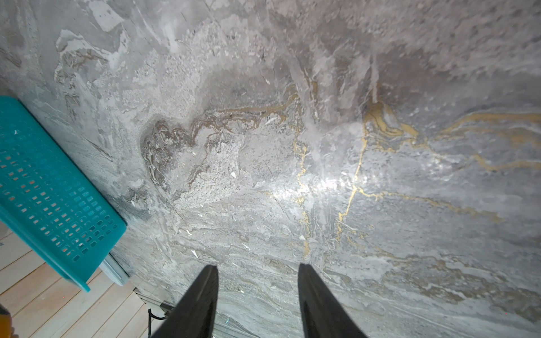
**Question:** Along the approach vector, what's the offset from the TCP to the teal basket seen at <55, 210>? Give it in cm. Return JSON.
**Answer:** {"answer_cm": 17.4}

**Question:** lateral offset of the teal basket seen at <55, 210> from the gripper fingers? Give it in cm. Return JSON. Count right as positive.
**Answer:** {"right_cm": -33.0}

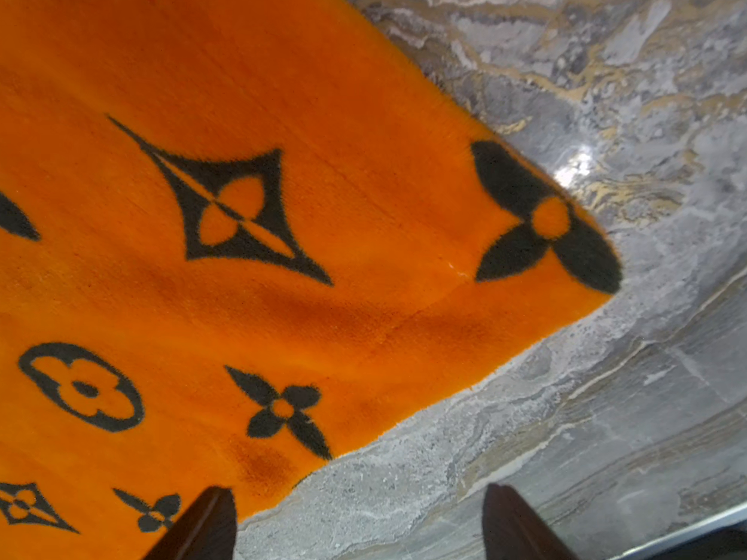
**Question:** Along the approach vector, what's the offset from the TCP to the fabric seen at <176, 244>? Give it in cm. Return JSON.
**Answer:** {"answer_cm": 7.3}

**Question:** lateral offset of the fabric seen at <176, 244> from the gripper fingers? Give it in cm. Return JSON. Positive means right.
**Answer:** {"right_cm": -7.1}

